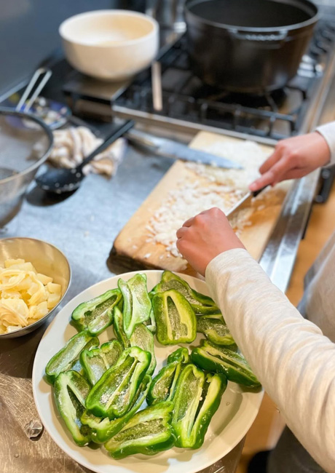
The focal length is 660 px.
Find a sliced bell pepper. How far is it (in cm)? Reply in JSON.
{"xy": [195, 404], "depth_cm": 84.1}
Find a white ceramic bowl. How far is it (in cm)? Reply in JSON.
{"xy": [110, 43], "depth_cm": 140.3}
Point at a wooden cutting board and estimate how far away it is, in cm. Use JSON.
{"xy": [156, 254], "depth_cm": 103.7}
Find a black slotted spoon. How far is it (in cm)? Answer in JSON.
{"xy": [76, 172], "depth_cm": 118.4}
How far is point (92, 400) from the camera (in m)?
0.823
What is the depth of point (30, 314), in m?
0.909
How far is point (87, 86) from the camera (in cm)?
137.1
